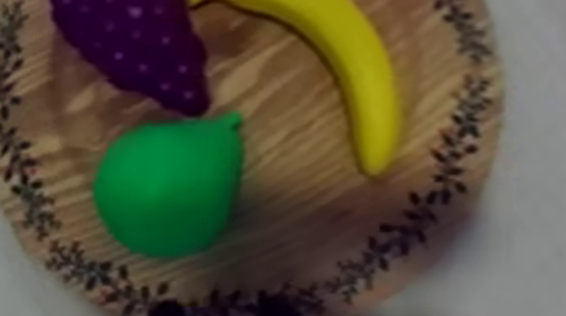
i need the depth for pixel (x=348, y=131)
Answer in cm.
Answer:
32.7
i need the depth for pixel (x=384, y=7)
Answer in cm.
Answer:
34.4
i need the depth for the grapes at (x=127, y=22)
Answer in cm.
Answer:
29.5
